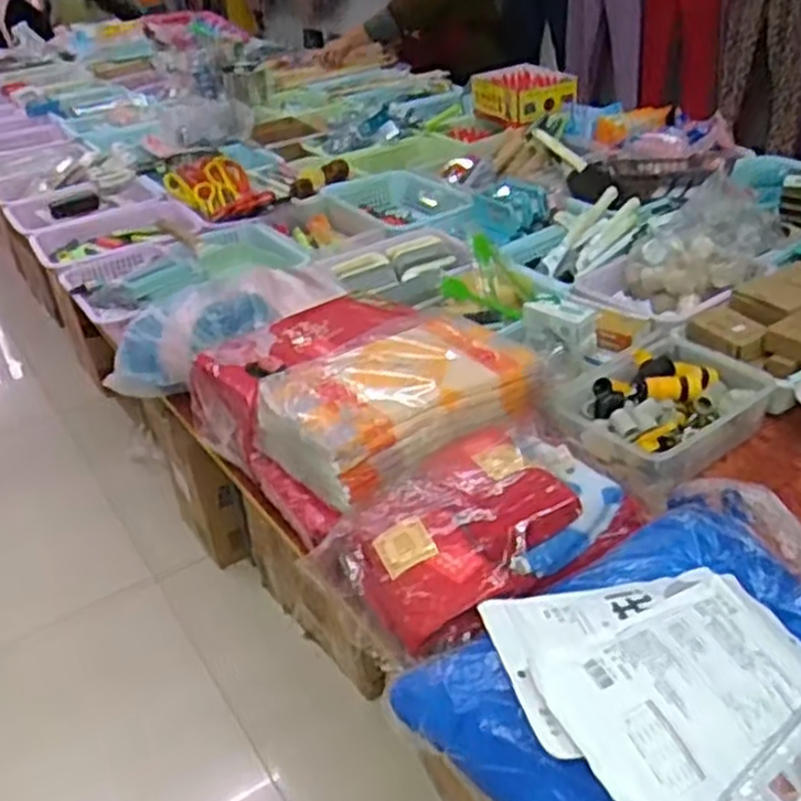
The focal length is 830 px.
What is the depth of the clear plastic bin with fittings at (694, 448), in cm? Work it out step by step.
Edges: (606, 472), (748, 364)
Physical size ≈ 25.3 cm
Size in the image = √((748 - 606)² + (472 - 364)²) = 178 px
Depth = focal length × physical size / size in the image = 830 × 25.3 / 178 = 118.0 cm
